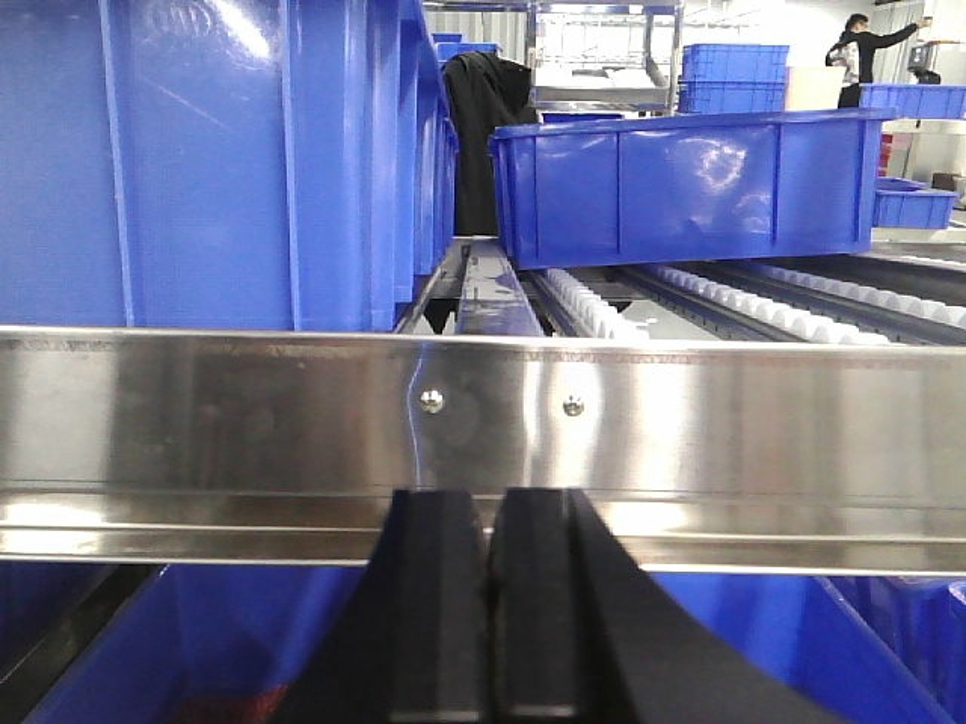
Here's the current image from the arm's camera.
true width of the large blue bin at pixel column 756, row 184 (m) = 0.17
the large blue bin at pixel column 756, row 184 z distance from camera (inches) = 35
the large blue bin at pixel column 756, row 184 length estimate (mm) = 438
